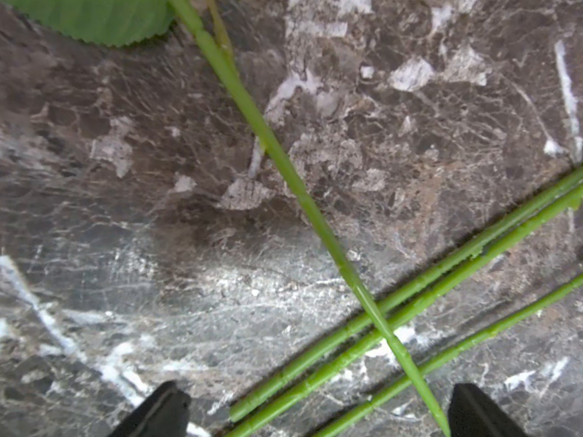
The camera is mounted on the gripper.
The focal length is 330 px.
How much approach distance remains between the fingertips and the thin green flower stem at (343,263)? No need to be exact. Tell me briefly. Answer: Estimated 4 cm.
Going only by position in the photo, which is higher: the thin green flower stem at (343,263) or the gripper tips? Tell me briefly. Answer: The thin green flower stem at (343,263) is higher in the photo.
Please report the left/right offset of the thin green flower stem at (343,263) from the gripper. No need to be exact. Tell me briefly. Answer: 1 cm right, approximately.
